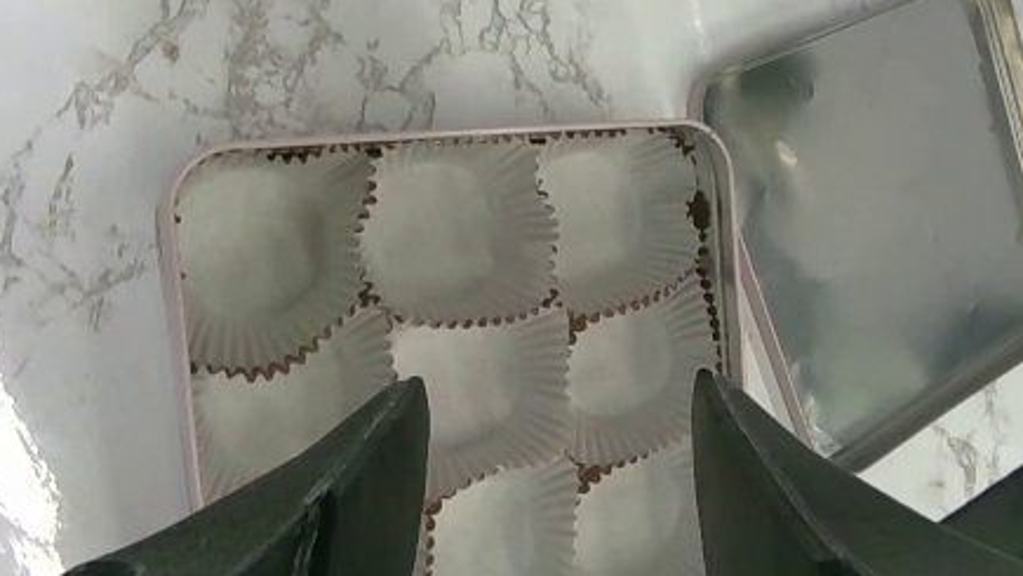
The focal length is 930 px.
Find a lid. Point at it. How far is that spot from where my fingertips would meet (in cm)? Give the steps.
Where the fingertips would meet: at (555, 398), depth ≈ 14.9 cm
Lid: at (906, 233), depth ≈ 42.6 cm
Forward = object depth - fingertip depth = 42.6 - 14.9 = 27.7 cm
Right of the fingertips ≈ 15.9 cm
Down from the fingertips ≈ -4.1 cm
Straight-line distance = √(forward² + right² + down²) = √(27.7² + 15.9² + (-4.1)²) = 32.2 cm
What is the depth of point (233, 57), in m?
0.301
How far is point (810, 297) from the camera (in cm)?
40.2
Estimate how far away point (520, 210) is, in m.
0.314
